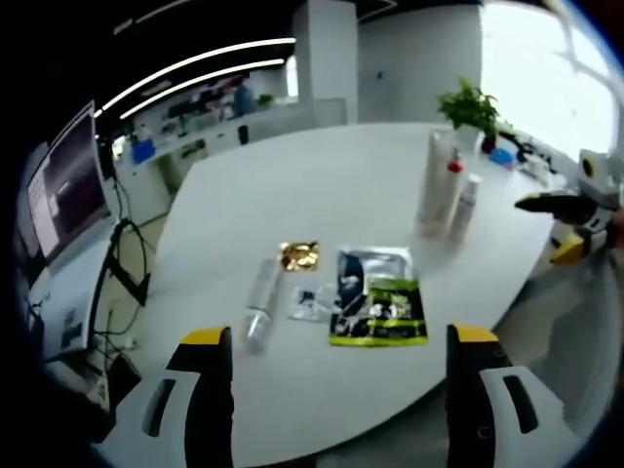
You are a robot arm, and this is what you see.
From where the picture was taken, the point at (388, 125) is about 113.8 centimeters away.
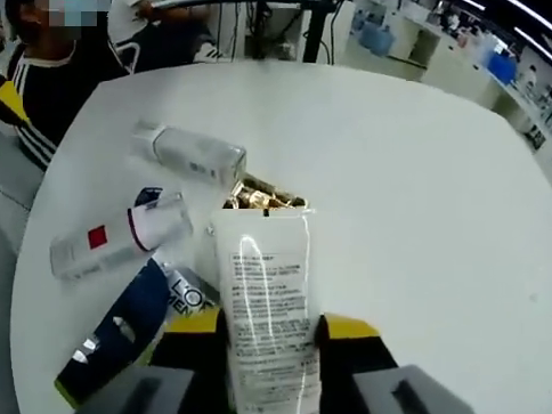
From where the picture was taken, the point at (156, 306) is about 13.7 centimeters away.
